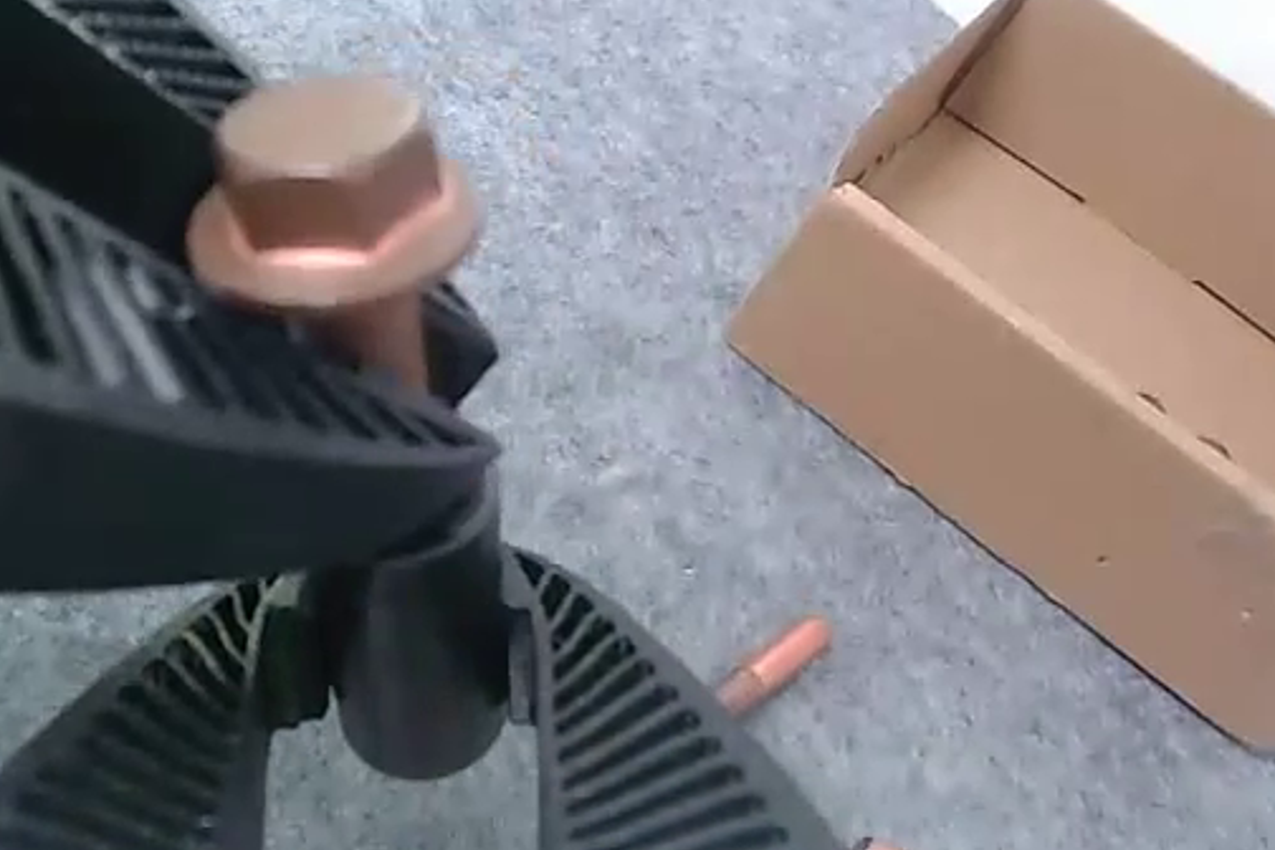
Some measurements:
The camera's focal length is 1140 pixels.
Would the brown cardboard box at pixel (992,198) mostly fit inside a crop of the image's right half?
yes
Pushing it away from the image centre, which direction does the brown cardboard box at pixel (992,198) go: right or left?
right
